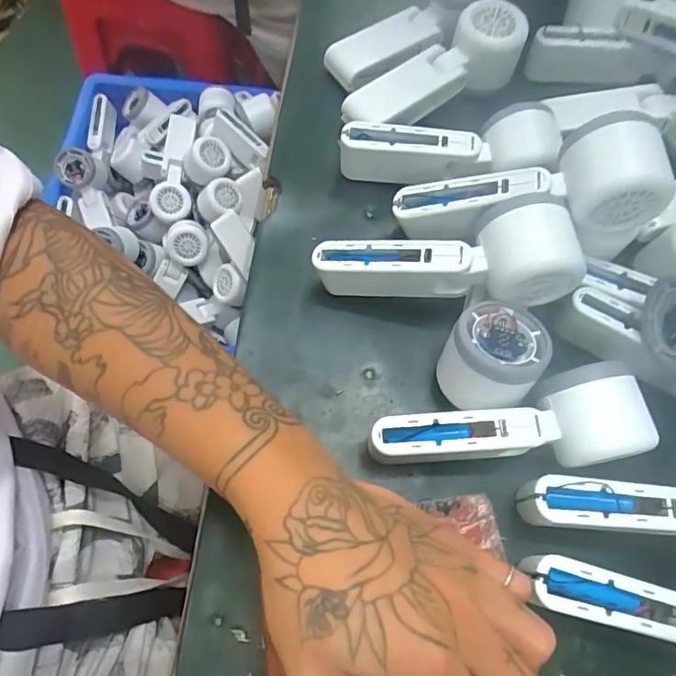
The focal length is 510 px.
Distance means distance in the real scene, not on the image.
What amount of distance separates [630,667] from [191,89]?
0.914 m

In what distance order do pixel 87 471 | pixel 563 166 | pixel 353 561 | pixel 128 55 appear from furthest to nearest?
pixel 128 55, pixel 87 471, pixel 563 166, pixel 353 561

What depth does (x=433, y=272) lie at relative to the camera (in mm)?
320

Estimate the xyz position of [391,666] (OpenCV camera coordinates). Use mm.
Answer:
(21, 126, 198)

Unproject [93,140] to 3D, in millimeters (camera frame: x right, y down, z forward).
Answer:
(-395, -319, 831)

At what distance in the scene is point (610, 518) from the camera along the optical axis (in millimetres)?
285

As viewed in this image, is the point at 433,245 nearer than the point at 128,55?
Yes

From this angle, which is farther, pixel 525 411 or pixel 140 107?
pixel 140 107

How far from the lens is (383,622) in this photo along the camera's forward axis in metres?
0.205

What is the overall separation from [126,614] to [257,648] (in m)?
0.203

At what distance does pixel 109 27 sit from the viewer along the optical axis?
0.968 metres

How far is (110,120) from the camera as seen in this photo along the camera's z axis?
33.41 inches

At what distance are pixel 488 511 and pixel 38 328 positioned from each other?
25.9 cm

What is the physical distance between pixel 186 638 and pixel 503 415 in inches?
8.59

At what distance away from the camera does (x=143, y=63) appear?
103.8cm

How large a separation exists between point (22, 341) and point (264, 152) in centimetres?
52.5

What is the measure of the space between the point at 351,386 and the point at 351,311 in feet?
0.184

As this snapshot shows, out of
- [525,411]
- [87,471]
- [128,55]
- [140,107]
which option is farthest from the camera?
[128,55]

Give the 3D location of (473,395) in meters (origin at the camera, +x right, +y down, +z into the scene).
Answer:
(0.087, 0.037, 0.332)

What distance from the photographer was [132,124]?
0.858 m

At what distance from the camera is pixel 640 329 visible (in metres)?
0.332

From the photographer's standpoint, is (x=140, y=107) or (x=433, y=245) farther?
(x=140, y=107)

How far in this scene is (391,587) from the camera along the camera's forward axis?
21.2 centimetres
